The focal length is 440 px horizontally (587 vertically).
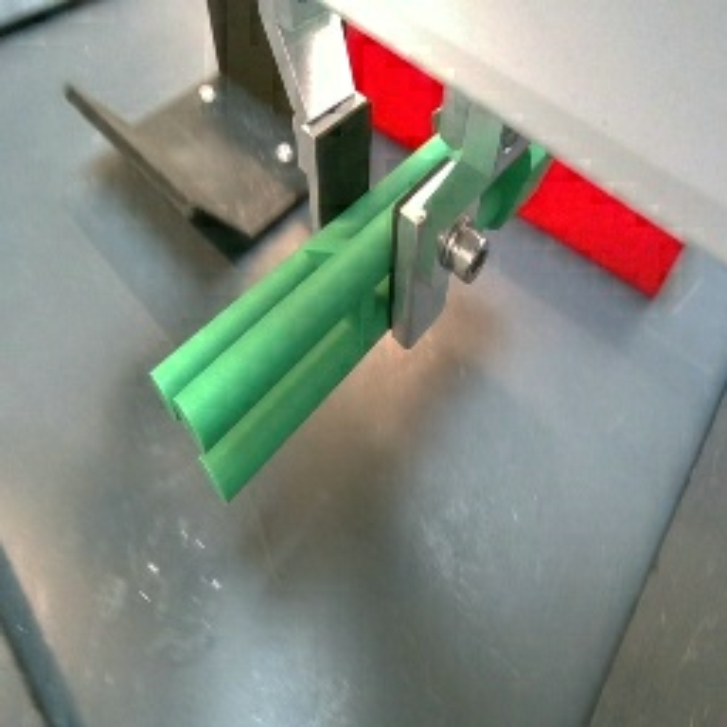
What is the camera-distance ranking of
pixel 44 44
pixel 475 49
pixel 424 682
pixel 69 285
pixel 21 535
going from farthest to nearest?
pixel 44 44
pixel 69 285
pixel 21 535
pixel 424 682
pixel 475 49

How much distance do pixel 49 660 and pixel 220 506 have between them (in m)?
0.06

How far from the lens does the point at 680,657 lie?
0.13 metres

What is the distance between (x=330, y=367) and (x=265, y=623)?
7.2 cm

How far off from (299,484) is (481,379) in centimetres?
8.7

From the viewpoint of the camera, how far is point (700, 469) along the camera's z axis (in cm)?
16.7

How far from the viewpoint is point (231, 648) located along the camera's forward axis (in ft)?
0.48

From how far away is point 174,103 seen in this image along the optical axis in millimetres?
291

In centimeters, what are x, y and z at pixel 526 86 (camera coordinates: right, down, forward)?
(2.6, -3.2, 6.7)

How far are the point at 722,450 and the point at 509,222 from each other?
0.417ft

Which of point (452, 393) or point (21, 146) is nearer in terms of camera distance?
point (452, 393)

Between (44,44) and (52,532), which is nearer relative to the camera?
(52,532)

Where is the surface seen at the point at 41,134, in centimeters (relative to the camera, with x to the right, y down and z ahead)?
(-20.6, -11.3, 28.8)

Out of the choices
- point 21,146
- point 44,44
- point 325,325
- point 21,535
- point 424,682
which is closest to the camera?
point 325,325

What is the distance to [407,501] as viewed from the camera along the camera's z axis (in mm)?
172

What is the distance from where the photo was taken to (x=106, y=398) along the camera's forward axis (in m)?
0.19

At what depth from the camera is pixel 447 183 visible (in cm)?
12.0

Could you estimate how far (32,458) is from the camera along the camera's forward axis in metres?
0.18

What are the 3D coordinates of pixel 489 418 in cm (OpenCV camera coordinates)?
(5.7, 1.8, 18.8)

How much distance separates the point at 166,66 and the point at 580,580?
1.182 feet

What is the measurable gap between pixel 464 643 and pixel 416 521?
0.116 feet

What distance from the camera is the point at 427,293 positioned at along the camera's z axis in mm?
135

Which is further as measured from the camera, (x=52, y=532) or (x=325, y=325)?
(x=52, y=532)
